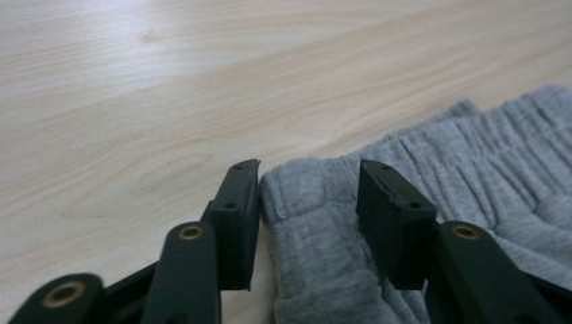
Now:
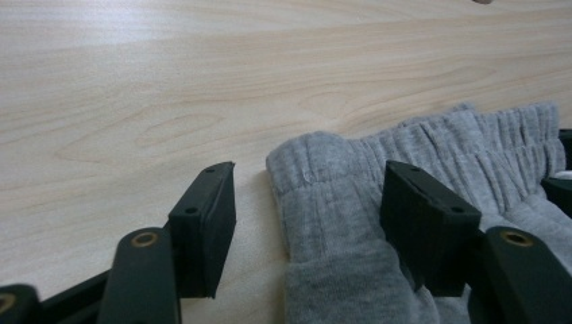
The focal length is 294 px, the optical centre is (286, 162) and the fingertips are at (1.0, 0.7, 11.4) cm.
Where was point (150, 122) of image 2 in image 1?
[144, 170]
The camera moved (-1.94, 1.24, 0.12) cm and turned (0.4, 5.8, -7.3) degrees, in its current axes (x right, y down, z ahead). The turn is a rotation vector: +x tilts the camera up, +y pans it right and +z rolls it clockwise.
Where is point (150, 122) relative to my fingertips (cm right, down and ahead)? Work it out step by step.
Same point in image 1: (144, 170)
Lens distortion: small
Corrected for the turn = (144, 170) rotated by (-0.4, -5.8, 7.3) degrees = (105, 151)
Shift in x = 105 - 150 = -45 px
Pixels from centre = 105 - 286 = -181 px
Depth = (focal length · move right - pixels from centre · move ahead) / shift = (294 · (-1.94) - (-181) · 0.12) / (-45) = (-570.36 - (-21.72)) / (-45) = -548.64 / (-45) = 12.2 cm
Right of the camera = (x - centre x) · depth / focal length = (150 - 286) · 12.2 / 294 = -5.6 cm
Down from the camera = (y - centre y) · depth / focal length = (122 - 162) · 12.2 / 294 = -1.7 cm
Offset = (right, down, depth) - fingertips = (-5.6, -1.7, 12.2) - (1.0, 0.7, 11.4) = (-6.6, -2.4, 0.8) cm
Between the fingers? no
